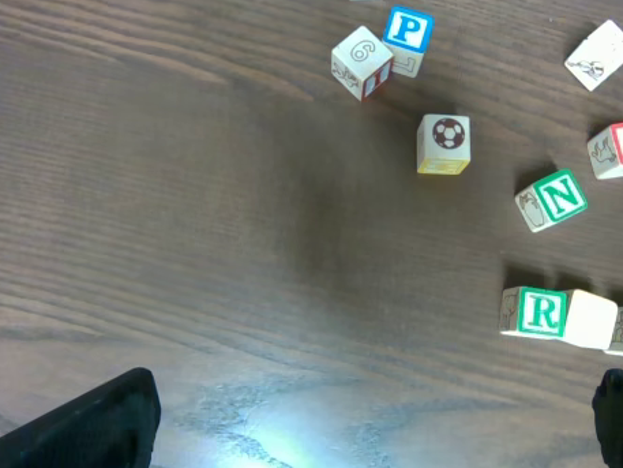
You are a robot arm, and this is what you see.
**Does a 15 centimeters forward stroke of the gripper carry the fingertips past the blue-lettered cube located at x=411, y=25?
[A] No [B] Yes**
[A] No

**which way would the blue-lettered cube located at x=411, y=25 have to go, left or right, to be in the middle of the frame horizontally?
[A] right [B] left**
[B] left

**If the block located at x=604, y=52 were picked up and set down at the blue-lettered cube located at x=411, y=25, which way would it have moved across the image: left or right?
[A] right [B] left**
[B] left

